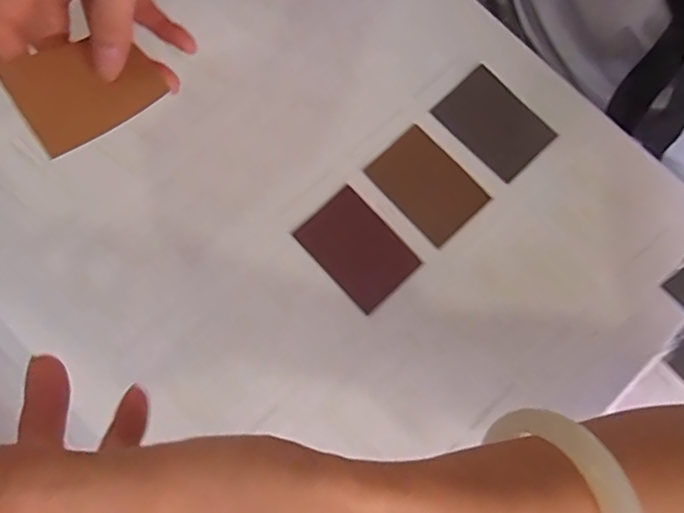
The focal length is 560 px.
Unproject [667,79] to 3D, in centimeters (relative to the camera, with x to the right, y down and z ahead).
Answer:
(20.6, -11.3, 35.8)

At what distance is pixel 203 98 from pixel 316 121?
7.5 cm

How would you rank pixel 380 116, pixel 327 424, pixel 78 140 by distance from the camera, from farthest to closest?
pixel 380 116 > pixel 327 424 > pixel 78 140

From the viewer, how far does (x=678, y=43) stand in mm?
346

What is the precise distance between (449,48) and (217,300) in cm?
22.1

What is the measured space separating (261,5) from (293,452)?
12.05 inches

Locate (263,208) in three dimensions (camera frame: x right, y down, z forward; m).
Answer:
(-0.049, -0.030, 0.343)

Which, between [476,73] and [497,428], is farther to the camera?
[476,73]

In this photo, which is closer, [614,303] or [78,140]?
[78,140]

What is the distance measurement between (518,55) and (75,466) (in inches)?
13.56

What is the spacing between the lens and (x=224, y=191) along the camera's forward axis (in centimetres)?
34.5

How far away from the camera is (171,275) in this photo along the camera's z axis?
0.330 m

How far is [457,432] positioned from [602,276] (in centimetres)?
12.8

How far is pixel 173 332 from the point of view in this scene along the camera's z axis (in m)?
0.324

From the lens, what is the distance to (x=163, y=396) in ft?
1.026

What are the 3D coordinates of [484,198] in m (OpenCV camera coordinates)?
(0.088, -0.036, 0.348)

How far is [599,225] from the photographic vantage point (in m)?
0.352

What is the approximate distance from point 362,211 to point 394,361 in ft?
0.300

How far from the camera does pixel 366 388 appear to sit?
1.074 feet

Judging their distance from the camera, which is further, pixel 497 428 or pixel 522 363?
pixel 522 363

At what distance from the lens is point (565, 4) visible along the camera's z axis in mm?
390

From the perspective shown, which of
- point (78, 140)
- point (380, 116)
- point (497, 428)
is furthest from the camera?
point (380, 116)

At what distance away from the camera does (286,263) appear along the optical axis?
0.337 meters
